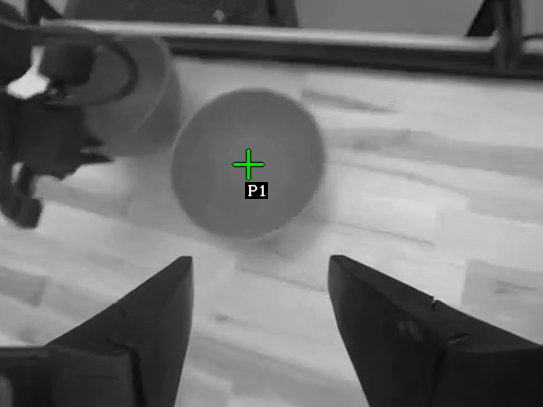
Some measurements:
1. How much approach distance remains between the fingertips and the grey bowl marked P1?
282 mm.
